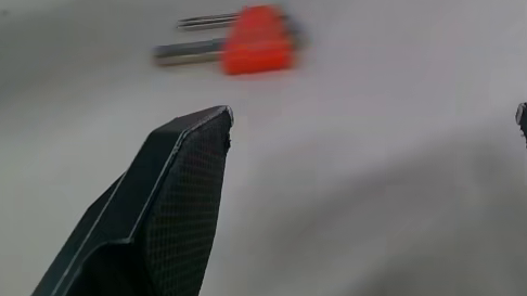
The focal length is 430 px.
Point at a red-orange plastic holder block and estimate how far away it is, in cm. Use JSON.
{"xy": [257, 47], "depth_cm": 17.7}
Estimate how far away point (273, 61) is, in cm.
17.6
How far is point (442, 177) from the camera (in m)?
0.13
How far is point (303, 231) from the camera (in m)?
0.12
